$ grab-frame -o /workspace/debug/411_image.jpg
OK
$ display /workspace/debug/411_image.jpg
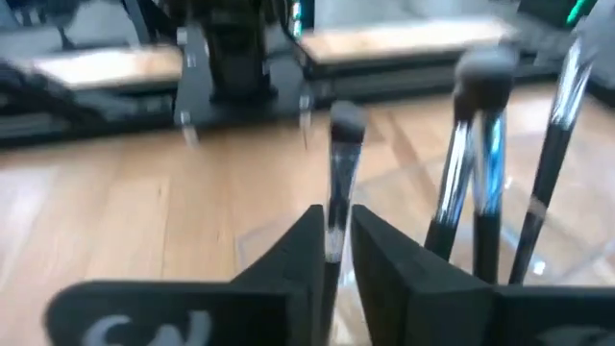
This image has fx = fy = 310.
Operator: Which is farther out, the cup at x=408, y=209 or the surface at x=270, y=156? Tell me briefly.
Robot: I'd go with the surface at x=270, y=156.
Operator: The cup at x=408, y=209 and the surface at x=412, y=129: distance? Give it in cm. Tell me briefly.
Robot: Approximately 10.0 cm.
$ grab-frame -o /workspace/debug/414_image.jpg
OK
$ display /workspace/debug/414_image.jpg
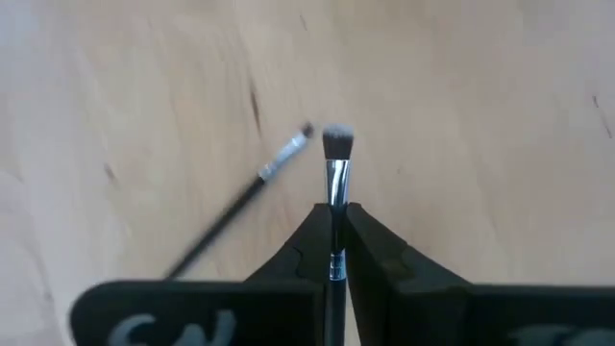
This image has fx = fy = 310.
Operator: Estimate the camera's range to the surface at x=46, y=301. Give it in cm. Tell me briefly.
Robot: It's 15.6 cm away.
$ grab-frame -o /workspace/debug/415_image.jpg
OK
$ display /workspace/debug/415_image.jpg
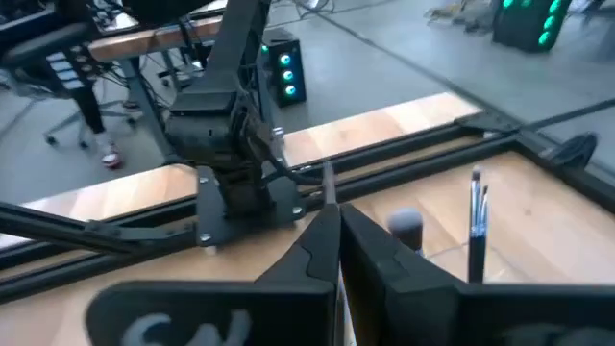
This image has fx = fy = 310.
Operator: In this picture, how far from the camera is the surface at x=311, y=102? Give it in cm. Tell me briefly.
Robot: I'd say 224.1 cm.
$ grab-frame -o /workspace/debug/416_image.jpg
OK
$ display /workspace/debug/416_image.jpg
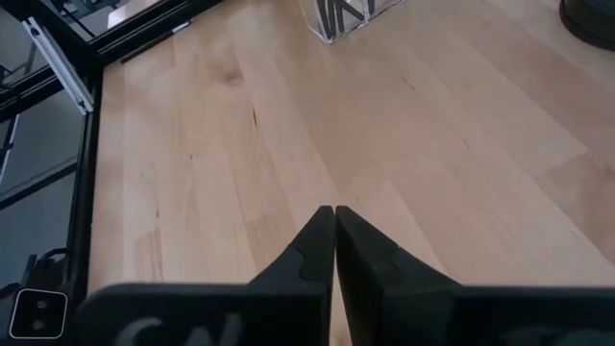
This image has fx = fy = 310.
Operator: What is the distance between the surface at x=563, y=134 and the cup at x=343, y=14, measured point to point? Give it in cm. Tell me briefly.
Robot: Straight line: 26.0 cm.
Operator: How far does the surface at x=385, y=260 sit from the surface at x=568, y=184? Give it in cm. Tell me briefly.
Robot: I get 23.5 cm.
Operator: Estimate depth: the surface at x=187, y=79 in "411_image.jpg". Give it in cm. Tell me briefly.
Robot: I'd estimate 30.1 cm.
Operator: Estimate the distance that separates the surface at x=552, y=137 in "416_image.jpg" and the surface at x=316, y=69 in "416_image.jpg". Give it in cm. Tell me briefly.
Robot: It's about 24.3 cm.
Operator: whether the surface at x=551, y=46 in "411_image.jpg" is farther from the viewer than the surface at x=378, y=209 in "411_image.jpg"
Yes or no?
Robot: yes
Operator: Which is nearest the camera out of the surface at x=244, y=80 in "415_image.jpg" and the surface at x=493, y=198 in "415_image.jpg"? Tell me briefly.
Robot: Should be the surface at x=244, y=80 in "415_image.jpg".
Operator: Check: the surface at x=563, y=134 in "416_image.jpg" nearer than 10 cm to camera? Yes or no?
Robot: no
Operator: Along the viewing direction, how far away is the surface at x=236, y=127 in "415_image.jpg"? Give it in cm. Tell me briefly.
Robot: 28.1 cm, roughly.
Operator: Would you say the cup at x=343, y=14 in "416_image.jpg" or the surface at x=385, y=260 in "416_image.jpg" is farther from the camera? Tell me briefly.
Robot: The cup at x=343, y=14 in "416_image.jpg" is the more distant one.
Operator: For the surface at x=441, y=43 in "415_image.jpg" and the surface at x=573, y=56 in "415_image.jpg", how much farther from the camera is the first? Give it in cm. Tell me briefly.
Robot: Something like 46.2 cm.
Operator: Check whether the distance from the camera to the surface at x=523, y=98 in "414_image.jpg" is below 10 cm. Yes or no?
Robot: no
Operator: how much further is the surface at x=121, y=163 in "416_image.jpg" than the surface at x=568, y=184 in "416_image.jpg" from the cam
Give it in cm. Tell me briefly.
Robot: It's 17.8 cm deeper.
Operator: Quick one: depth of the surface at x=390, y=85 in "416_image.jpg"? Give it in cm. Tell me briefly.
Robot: I'd estimate 32.6 cm.
